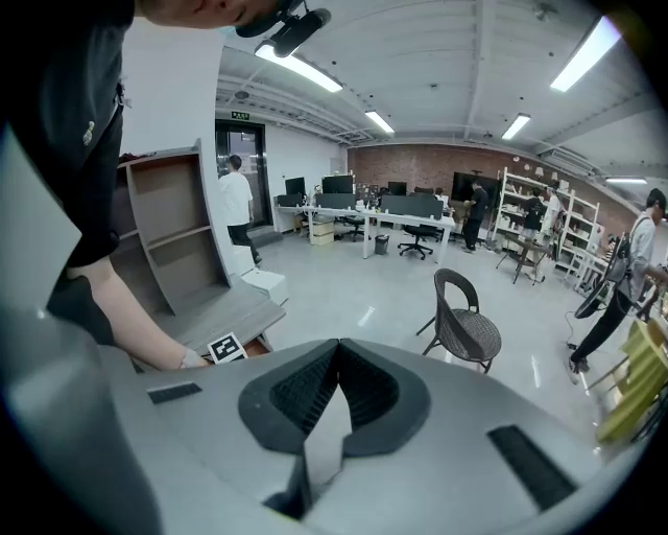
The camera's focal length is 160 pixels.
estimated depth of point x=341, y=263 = 247 cm.
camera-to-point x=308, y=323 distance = 140 cm.
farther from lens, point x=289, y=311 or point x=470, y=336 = Point x=289, y=311.
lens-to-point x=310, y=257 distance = 273 cm.
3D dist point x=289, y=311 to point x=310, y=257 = 134 cm.
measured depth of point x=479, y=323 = 78 cm.
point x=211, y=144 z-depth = 48 cm.
